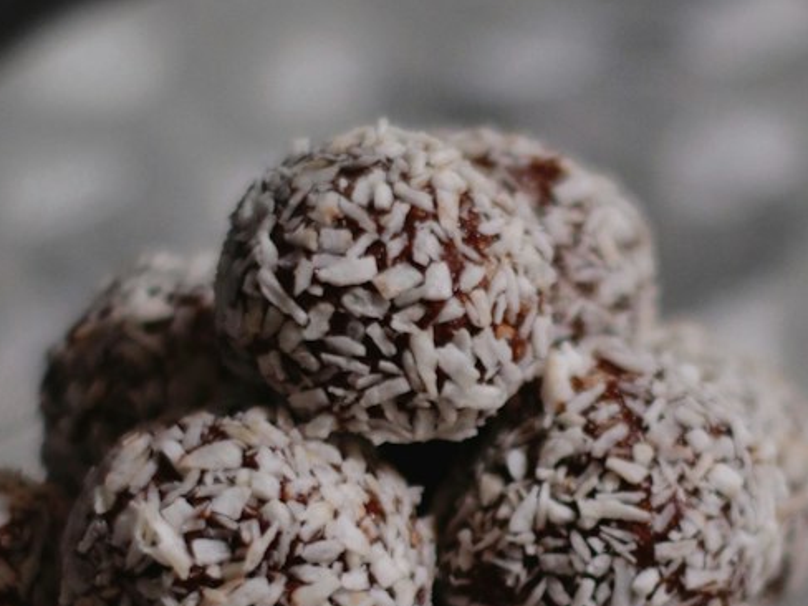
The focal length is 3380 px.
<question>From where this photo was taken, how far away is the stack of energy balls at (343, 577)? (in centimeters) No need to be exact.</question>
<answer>31</answer>
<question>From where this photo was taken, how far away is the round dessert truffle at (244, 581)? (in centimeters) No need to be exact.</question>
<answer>31</answer>
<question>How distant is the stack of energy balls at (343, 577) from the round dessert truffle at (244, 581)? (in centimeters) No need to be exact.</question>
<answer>1</answer>
